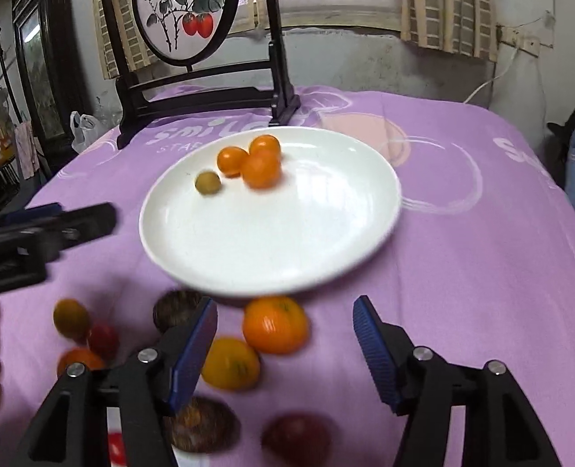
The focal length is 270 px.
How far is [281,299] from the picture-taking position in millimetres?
172

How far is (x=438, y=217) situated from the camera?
0.24 m

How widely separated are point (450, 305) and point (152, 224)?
0.27m

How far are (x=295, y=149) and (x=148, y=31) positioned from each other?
426 mm

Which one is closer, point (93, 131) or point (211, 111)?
point (211, 111)

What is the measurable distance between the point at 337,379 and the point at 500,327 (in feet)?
0.44

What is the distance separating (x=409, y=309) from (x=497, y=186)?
21.1cm

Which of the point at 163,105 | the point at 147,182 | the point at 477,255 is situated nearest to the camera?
the point at 477,255

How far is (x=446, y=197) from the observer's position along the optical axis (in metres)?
0.25

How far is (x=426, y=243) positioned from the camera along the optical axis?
0.22 meters

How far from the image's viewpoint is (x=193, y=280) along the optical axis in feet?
0.59

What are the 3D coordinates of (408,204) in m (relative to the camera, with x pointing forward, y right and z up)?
(0.253, 0.122, 0.029)

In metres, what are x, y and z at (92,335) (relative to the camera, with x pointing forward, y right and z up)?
(0.164, -0.155, -0.081)

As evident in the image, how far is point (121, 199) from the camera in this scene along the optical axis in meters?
0.32

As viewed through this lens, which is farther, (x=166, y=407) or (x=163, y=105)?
(x=163, y=105)

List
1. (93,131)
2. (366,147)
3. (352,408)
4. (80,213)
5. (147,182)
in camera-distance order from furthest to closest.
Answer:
(93,131) > (147,182) > (366,147) > (352,408) > (80,213)

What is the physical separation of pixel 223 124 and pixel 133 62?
909mm

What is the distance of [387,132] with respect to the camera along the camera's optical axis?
1.127ft

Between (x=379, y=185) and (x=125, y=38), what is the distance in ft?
4.08

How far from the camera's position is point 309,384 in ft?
0.51

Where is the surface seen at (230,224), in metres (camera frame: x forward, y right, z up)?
(0.261, -0.055, 0.009)

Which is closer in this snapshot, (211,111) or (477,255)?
(477,255)

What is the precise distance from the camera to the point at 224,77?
99.9cm
